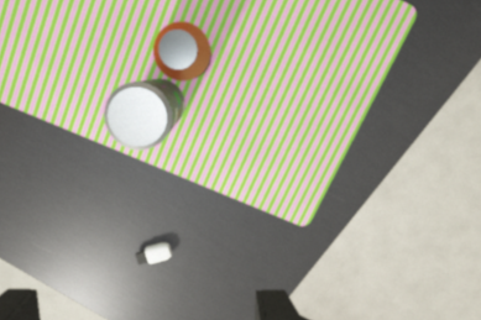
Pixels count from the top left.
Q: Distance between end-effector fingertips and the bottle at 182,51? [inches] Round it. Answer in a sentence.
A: The Euclidean distance from the gripper fingertips to the bottle at 182,51 is 9 inches.
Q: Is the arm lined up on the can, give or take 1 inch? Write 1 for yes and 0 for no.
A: 0
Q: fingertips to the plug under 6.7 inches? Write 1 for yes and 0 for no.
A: 0
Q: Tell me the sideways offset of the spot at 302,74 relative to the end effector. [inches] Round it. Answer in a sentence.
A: The arm's lateral step to align the jaws with the spot at 302,74 is 4 inches right.
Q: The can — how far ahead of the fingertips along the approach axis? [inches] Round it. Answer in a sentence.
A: The along-axis distance from the fingertips to the can works out to 8 inches.
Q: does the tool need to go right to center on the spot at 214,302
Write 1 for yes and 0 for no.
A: 1
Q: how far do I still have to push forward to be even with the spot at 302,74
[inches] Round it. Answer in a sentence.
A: The along-axis distance from the fingertips to the spot at 302,74 works out to 13 inches.
